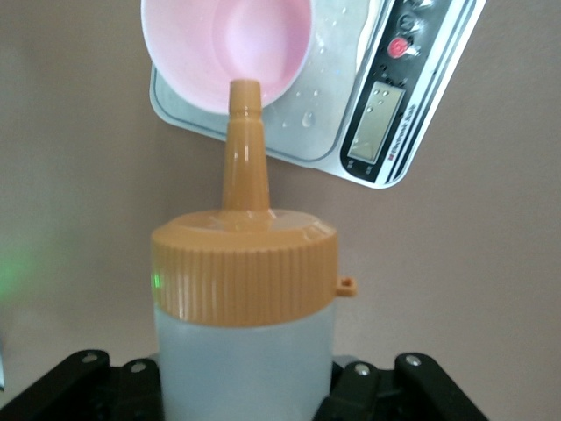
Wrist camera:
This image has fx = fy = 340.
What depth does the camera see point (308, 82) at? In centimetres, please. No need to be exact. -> 22 centimetres.
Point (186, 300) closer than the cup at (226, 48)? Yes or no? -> Yes.
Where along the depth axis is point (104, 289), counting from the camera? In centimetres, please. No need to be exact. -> 39 centimetres.
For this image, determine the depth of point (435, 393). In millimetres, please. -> 88 millimetres.
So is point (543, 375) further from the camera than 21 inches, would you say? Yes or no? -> No.
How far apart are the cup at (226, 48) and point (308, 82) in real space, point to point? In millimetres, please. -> 56 millimetres.
